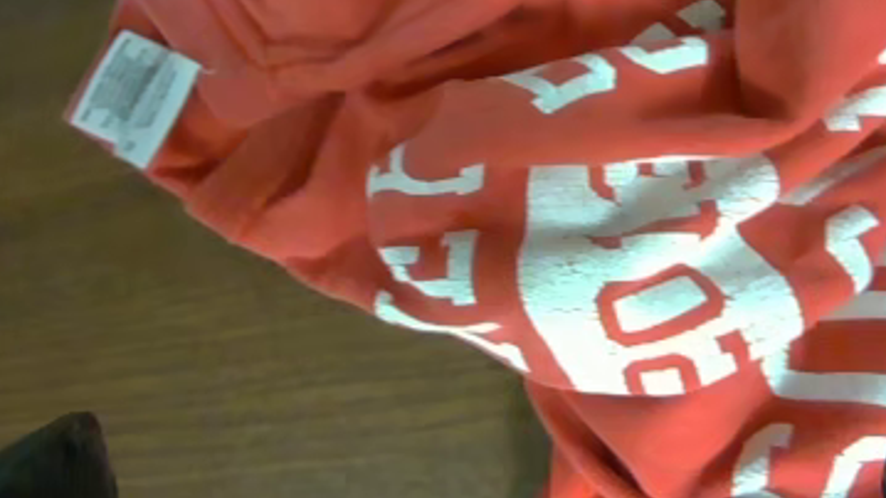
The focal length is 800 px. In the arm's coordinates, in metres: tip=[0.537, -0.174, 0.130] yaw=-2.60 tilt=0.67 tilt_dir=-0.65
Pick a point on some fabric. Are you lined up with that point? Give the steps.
Fabric: at (746, 82)
Going straight down, the gripper lands at: (616, 379)
Offset right in the picture: about 0.031 m
Offset up in the picture: about 0.071 m
Picture right, in the arm's axes = (cos(yaw), sin(yaw)) = (cos(-2.60), sin(-2.60)) = (-0.857, -0.516)
Picture up, in the arm's axes = (-sin(yaw), cos(yaw)) = (0.516, -0.857)
Move = offset right * picture right + offset up * picture up = 0.031 * (-0.857, -0.516) + 0.071 * (0.516, -0.857) = (0.010, -0.077) m
New position = tip + move = (0.537, -0.174) + (0.010, -0.077) = (0.547, -0.251) m
Distance to move = sqrt(0.010^2 + (-0.077)^2) = 0.078 m
Lined up (within 0.02 m)? 0.078 >= 0.02, so no
